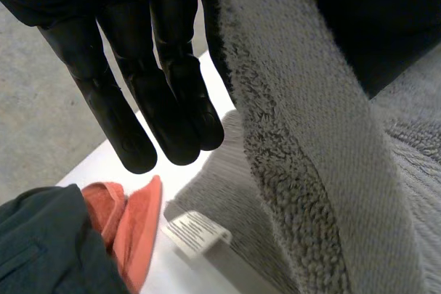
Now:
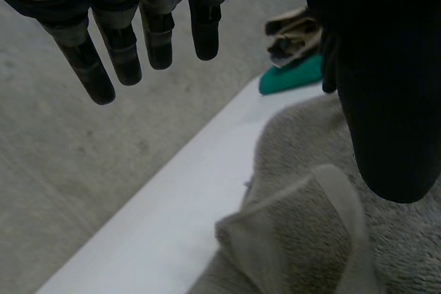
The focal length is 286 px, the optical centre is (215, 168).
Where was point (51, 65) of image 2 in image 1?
out of view
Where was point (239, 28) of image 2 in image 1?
out of view
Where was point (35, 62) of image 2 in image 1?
out of view
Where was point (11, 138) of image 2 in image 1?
out of view
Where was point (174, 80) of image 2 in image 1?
out of view
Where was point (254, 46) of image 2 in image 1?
out of view
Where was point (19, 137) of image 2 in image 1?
out of view
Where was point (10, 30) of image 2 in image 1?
out of view
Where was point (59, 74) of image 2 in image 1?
out of view
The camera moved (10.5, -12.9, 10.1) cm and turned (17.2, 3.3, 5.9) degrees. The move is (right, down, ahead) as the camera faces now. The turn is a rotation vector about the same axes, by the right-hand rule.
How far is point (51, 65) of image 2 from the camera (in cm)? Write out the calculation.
Match in image 1: out of view, so can't triangulate
Depth by eye ≈ 57.6 cm
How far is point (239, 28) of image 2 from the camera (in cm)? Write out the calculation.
Match in image 1: out of view, so can't triangulate
Depth by eye ≈ 88.2 cm
